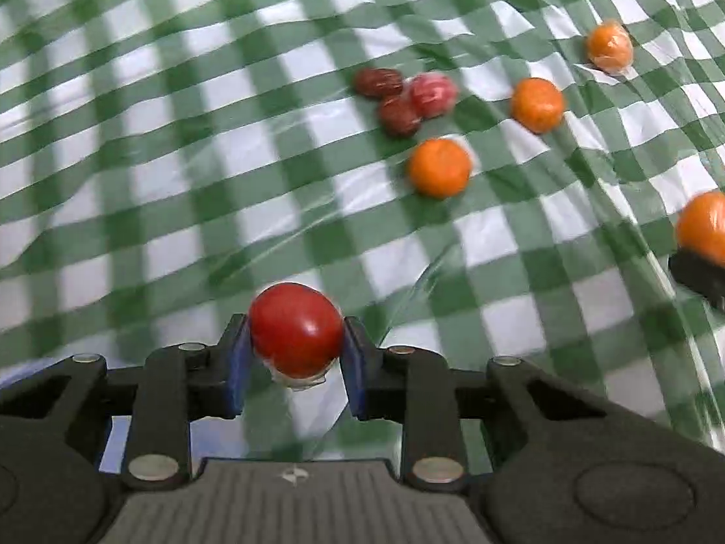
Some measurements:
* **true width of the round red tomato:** 28 mm.
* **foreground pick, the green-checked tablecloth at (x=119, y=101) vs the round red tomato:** The round red tomato.
